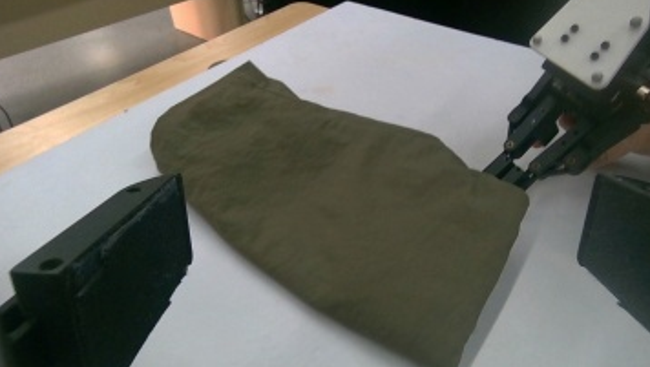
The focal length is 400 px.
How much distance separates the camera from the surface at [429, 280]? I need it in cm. 23.3 cm
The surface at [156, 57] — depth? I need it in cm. 200.9 cm
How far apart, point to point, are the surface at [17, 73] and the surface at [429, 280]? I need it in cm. 231.3 cm
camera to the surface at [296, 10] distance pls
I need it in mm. 667 mm
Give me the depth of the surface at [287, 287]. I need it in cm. 25.2 cm
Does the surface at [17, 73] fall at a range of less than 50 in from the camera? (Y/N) N
